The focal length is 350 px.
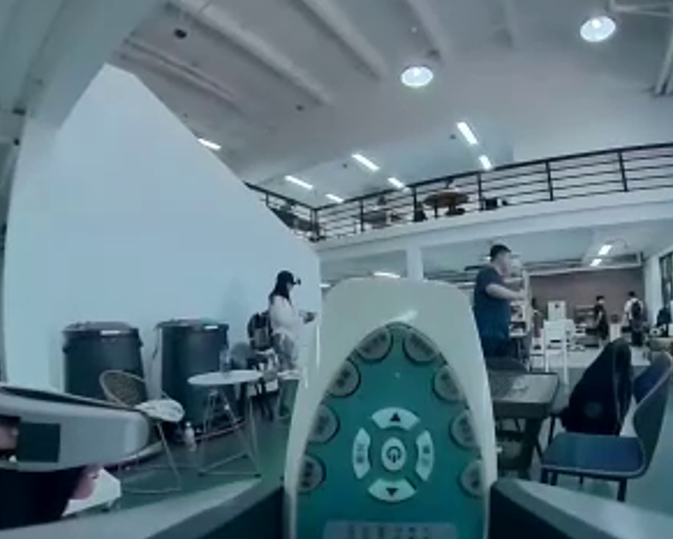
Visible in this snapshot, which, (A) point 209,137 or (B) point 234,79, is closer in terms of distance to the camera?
(B) point 234,79

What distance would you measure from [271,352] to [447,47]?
5937 millimetres

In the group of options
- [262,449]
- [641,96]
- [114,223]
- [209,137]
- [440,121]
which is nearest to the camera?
[262,449]

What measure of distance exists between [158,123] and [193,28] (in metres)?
3.309

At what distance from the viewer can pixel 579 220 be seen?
4.620 meters

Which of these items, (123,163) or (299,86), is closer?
(123,163)

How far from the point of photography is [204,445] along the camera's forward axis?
2618mm

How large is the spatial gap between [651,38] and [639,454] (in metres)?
6.623

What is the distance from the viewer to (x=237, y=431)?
2.909 meters

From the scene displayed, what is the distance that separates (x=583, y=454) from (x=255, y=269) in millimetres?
3938

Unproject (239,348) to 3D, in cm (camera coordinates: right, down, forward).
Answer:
(-103.9, 81.0, 362.9)

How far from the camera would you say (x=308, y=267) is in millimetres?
5319

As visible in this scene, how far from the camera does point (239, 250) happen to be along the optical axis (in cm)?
419.9

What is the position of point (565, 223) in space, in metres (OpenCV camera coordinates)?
(3.527, -0.818, 4.754)

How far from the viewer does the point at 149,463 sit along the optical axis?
88.15 inches

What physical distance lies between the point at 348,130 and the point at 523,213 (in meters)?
4.163

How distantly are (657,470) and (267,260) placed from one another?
4468 millimetres

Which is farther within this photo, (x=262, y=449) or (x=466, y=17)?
(x=466, y=17)

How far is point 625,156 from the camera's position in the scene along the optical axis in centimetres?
438.3

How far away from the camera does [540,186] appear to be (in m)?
5.301

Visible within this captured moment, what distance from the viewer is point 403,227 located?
6.406 metres

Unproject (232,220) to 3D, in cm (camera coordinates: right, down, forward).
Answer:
(-124.0, -58.6, 420.1)

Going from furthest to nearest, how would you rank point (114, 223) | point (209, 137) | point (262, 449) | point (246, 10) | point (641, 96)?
point (209, 137)
point (246, 10)
point (641, 96)
point (114, 223)
point (262, 449)
